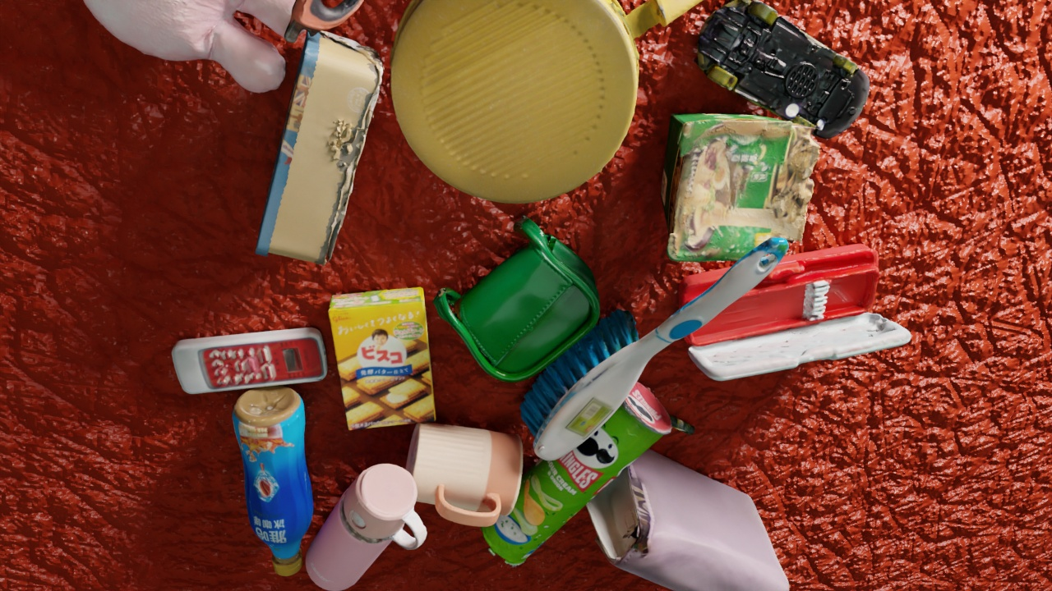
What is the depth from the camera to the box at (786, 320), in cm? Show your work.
Opposite edges: (699, 369), (904, 327)
Physical span across the line of sight ~ 20.1 cm
Apparent span = sqrt((904 - 699)**2 + (369 - 327)**2) = 209 px
Focal length ~ 750 px
Distance from the camera = focal length * physical span / apparent span = 750 * 20.1 / 209 = 72.1 cm
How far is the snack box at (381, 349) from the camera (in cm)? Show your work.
Opposite edges: (374, 290), (389, 426)
Physical span across the line of sight ~ 13.1 cm
Apparent span = sqrt((389 - 374)**2 + (426 - 290)**2) = 137 px
Distance from the camera = focal length * physical span / apparent span = 750 * 13.1 / 137 = 71.7 cm
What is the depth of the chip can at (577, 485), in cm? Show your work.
Opposite edges: (489, 550), (657, 399)
Physical span across the line of sight ~ 23.5 cm
Apparent span = sqrt((657 - 489)**2 + (550 - 399)**2) = 226 px
Distance from the camera = focal length * physical span / apparent span = 750 * 23.5 / 226 = 78.0 cm
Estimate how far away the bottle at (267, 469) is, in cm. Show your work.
Opposite edges: (264, 388), (291, 575)
Physical span across the line of sight ~ 19.0 cm
Apparent span = sqrt((291 - 264)**2 + (575 - 388)**2) = 189 px
Distance from the camera = focal length * physical span / apparent span = 750 * 19.0 / 189 = 75.4 cm
